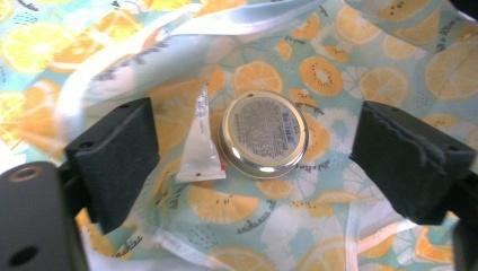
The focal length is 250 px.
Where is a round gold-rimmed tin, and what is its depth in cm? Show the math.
Location: (263, 134)
Edge pixels: (225, 109), (300, 159)
Span in the image = √((300 - 225)² + (159 - 109)²) = 90 px
True span ≈ 6.8 cm
Distance from the camera = focal length · true span / span in the image = 250 · 6.8 / 90 = 18.9 cm
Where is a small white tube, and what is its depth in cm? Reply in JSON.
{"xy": [198, 145], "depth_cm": 16.9}
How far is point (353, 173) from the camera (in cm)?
20.9
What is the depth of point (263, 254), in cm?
14.6
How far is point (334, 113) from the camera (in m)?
0.23
